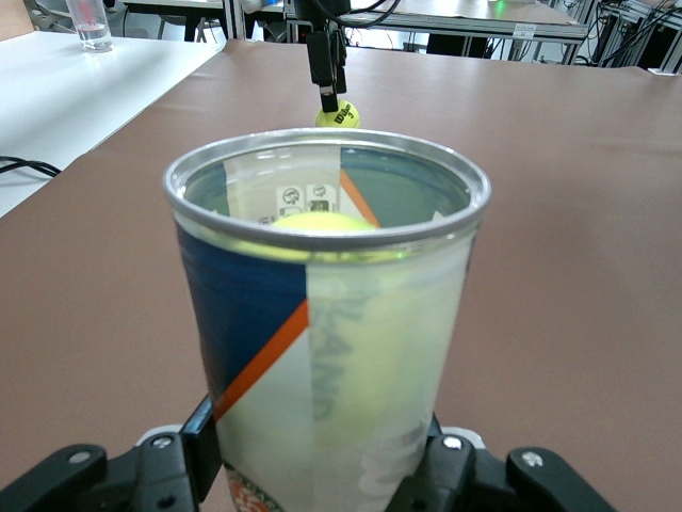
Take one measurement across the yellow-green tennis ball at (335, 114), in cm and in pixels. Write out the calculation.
True span ~ 6.0 cm
Opposite edges: (318, 114), (358, 114)
Span in pixels = 358 - 318 = 40 px
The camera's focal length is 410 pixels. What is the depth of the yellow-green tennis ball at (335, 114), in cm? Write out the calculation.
Distance from the camera = focal length * true span / span in pixels = 410 * 6.0 / 40 = 61.5 cm
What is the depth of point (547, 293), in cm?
40.1
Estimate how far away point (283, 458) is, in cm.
10.5
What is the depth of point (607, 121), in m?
0.79
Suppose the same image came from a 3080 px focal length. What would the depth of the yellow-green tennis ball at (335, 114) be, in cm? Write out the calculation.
Distance from the camera = focal length * true span / span in pixels = 3080 * 6.0 / 40 = 462.0 cm
